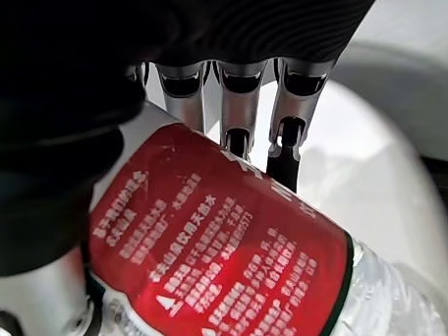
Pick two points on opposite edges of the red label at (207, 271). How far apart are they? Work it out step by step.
True size ~ 5.1 cm
Edge pixels: (165, 335), (269, 179)
Size in pixels = sqrt((269 - 165)**2 + (335 - 179)**2) = 187 px
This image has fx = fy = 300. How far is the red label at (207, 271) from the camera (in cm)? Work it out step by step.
Distance = focal length * true size / size in pixels = 300 * 5.1 / 187 = 8.2 cm
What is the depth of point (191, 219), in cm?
7.7
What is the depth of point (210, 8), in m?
0.051
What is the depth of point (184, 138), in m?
0.090
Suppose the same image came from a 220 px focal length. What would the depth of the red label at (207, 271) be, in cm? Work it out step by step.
Distance = focal length * true size / size in pixels = 220 * 5.1 / 187 = 6.0 cm
